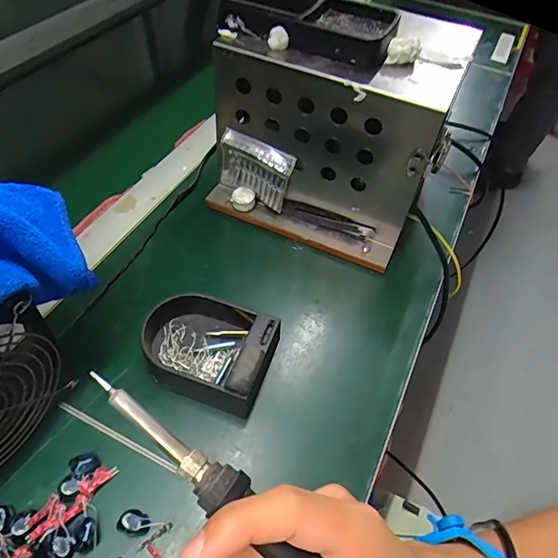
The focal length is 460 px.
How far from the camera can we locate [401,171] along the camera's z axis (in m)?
0.39

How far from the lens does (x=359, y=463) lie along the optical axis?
0.34 metres

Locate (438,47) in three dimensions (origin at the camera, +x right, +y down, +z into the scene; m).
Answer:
(0.139, -0.203, 0.403)

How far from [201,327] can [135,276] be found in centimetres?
8.8

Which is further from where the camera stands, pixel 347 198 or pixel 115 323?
pixel 347 198

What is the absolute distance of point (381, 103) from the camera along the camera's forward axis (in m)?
0.35

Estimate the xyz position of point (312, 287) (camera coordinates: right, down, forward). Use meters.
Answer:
(0.032, 0.009, 0.438)

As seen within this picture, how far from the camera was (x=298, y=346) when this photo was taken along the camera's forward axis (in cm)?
39.8

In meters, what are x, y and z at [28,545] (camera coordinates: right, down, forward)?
(-0.152, 0.162, 0.280)

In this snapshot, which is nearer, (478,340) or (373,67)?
(373,67)

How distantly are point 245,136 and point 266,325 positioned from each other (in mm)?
186

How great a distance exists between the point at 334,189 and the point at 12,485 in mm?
349

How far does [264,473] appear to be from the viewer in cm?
32.8

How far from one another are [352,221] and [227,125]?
152mm

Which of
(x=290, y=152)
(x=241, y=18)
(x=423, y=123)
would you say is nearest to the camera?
(x=423, y=123)

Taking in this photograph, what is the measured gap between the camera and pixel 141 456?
1.078ft

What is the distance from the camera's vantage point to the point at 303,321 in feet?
1.35

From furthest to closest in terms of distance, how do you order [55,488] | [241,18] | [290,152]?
[290,152] → [241,18] → [55,488]

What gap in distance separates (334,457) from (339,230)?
22.1 centimetres

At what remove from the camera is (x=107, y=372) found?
367 millimetres

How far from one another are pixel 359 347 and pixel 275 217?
0.16 meters

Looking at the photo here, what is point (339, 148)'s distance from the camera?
40.3cm

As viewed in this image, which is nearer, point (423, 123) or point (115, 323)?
point (423, 123)
